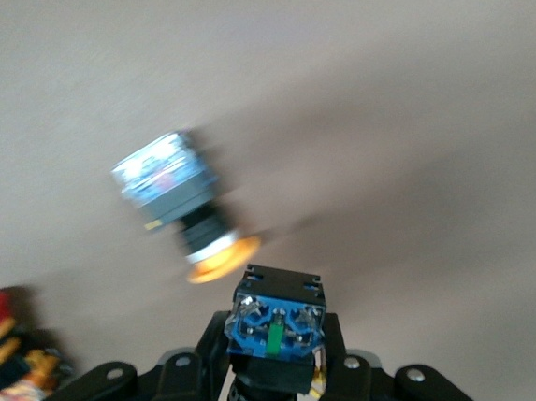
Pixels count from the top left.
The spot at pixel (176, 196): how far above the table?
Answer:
0.022 m
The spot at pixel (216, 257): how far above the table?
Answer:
0.022 m
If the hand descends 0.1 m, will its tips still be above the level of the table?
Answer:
no
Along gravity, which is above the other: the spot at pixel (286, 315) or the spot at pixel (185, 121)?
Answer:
the spot at pixel (286, 315)
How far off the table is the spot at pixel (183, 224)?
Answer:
0.019 m
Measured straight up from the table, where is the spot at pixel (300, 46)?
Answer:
0.000 m
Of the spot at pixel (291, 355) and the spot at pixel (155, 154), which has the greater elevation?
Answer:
the spot at pixel (291, 355)
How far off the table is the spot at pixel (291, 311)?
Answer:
0.096 m
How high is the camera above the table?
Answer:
0.210 m
